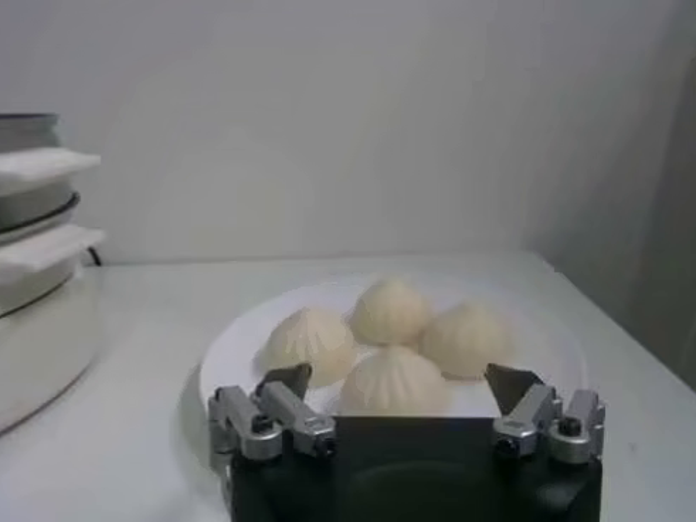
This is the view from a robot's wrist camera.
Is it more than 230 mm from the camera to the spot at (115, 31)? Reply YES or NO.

YES

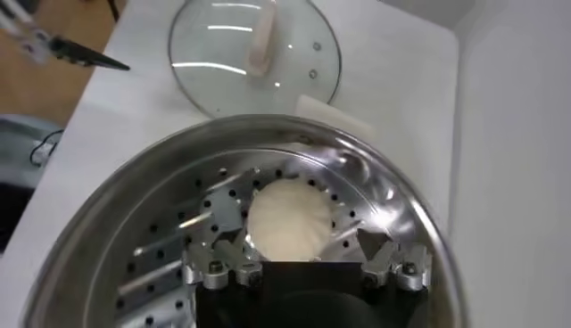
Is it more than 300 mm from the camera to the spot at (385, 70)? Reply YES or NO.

YES

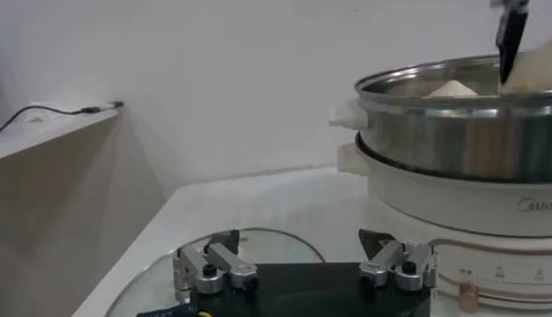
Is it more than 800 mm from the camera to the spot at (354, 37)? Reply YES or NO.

NO

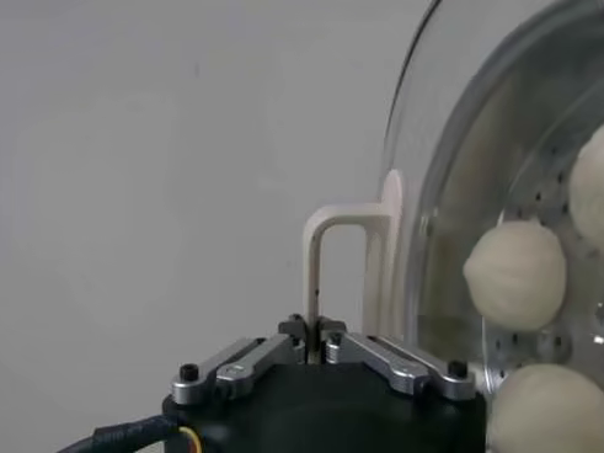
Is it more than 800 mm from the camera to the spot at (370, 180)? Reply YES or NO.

NO

